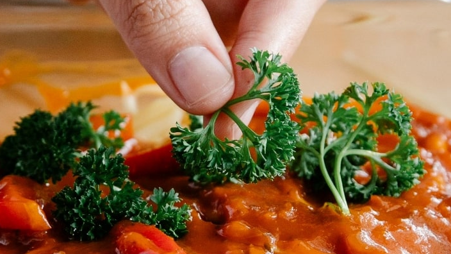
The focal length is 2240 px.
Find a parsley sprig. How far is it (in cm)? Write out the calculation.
Position in the image: (114, 199)
Endpoints: (61, 190), (190, 214)
Size in the image = sqrt((190 - 61)^2 + (214 - 190)^2) = 131 px
Real size ≈ 3.2 cm
Depth = focal length * real size / size in the image = 2240 * 3.2 / 131 = 54.7 cm
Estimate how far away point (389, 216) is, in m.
0.564
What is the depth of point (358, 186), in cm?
56.7
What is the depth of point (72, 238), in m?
0.554
